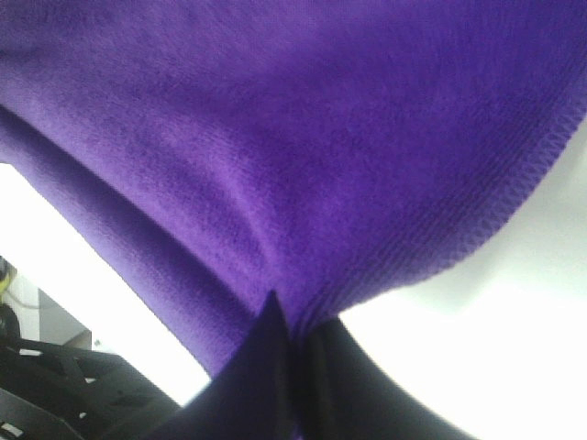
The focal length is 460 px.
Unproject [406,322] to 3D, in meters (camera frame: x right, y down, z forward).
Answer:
(0.043, 0.045, 0.175)

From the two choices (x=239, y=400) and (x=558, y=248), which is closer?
(x=239, y=400)

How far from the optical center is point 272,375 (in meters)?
0.078

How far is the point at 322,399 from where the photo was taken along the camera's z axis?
7.1 cm

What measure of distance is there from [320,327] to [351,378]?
0.73 inches

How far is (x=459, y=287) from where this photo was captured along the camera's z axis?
0.523 ft

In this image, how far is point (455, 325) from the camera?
165 millimetres

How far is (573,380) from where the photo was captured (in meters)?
0.149

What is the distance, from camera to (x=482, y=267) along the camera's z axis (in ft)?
0.501

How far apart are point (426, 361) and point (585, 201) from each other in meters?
0.083

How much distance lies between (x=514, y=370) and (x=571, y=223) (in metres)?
0.058

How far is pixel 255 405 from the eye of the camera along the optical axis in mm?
69

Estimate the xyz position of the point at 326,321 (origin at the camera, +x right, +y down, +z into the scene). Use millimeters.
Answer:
(7, 25, 97)

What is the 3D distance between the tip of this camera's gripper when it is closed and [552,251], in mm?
81

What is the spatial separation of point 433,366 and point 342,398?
0.119 meters

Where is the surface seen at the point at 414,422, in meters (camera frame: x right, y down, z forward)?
(0.017, 0.030, 0.064)

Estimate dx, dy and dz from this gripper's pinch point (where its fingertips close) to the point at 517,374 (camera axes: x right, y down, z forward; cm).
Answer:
(7.7, 2.7, 3.9)

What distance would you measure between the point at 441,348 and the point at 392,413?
0.377 feet

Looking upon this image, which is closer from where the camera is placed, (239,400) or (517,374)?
(239,400)

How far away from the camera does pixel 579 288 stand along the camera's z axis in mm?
139

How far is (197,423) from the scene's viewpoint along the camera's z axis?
6.4 cm

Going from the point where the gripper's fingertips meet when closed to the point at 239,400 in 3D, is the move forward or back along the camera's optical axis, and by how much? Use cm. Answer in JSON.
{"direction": "back", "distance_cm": 5.0}
